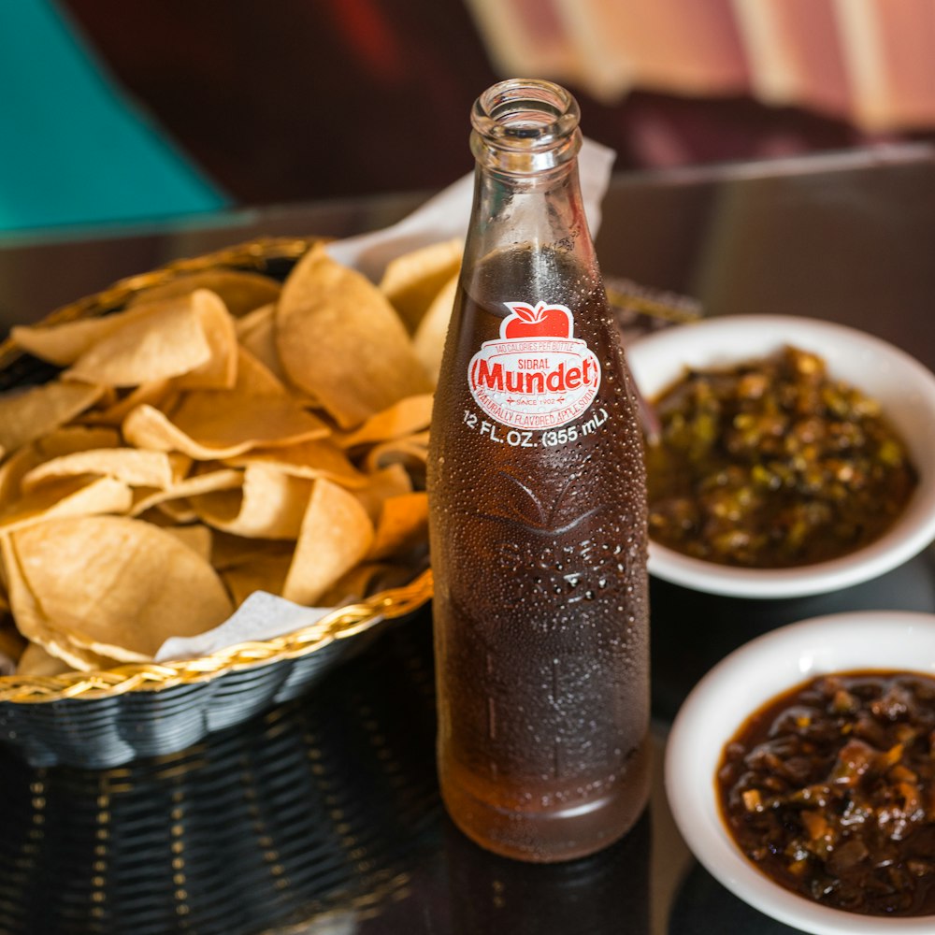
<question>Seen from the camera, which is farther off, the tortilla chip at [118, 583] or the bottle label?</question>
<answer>tortilla chip</answer>
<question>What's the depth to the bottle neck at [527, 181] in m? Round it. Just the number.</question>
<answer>0.56</answer>
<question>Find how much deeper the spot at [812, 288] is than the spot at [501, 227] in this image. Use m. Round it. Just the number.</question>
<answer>0.36</answer>
